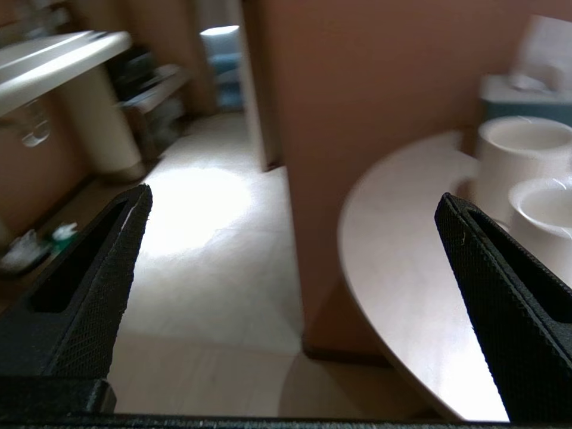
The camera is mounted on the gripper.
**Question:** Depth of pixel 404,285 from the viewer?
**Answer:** Close to 407 millimeters.

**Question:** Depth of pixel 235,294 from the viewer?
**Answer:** Close to 1397 millimeters.

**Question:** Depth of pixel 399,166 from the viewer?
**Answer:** Close to 604 millimeters.

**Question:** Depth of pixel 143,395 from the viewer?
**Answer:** Close to 1118 millimeters.

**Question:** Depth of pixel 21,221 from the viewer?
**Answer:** Close to 1739 millimeters.

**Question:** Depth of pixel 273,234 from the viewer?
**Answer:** Close to 1653 millimeters.

